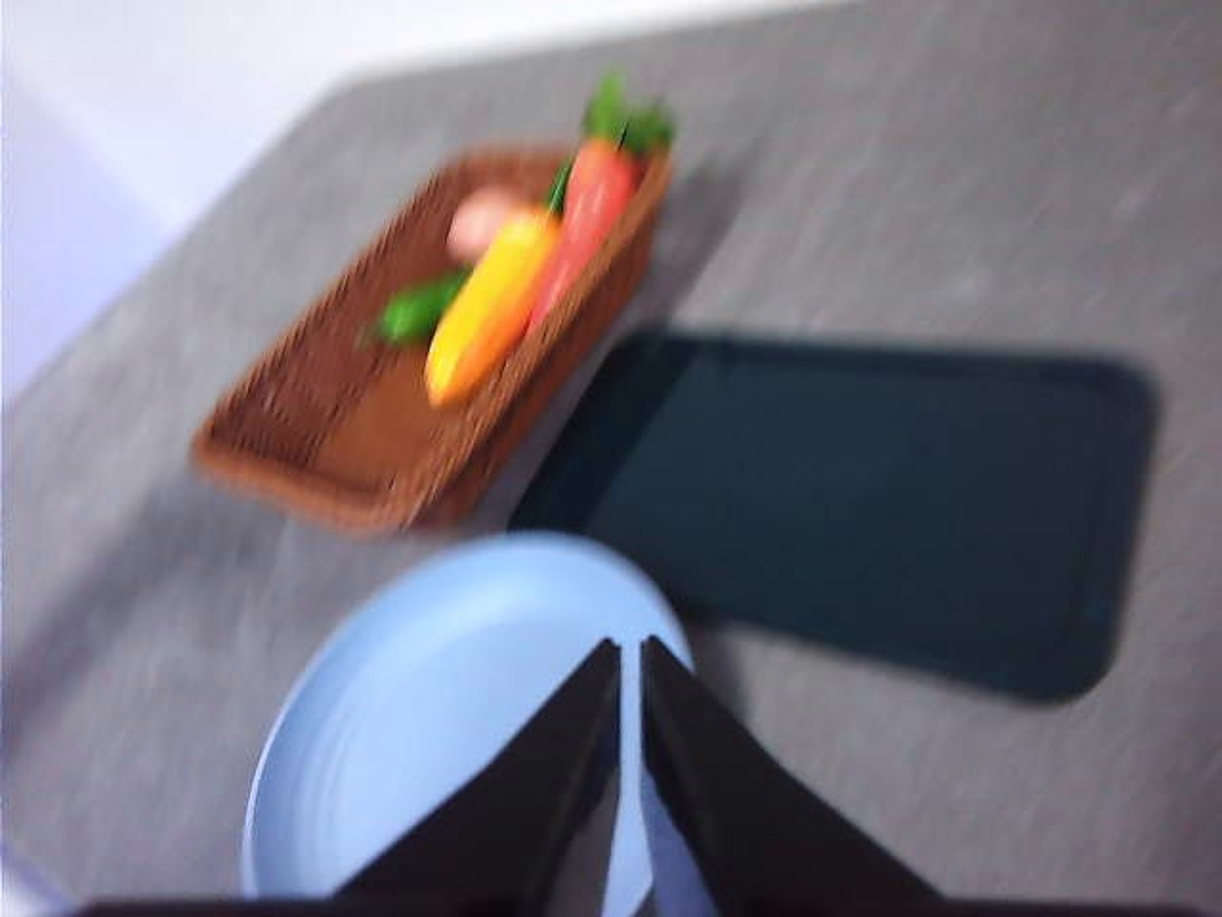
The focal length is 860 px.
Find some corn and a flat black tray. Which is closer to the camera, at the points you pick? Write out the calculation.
Corn: at (491, 304), depth: about 48.1 cm
Flat black tray: at (860, 497), depth: about 37.2 cm
Depths: 37.2 < 48.1
Answer: flat black tray
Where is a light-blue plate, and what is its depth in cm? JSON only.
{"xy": [430, 717], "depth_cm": 38.6}
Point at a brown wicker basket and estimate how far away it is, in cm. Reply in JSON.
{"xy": [327, 430], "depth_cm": 53.1}
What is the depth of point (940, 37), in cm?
58.4
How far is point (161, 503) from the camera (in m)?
0.575
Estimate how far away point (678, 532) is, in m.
0.397
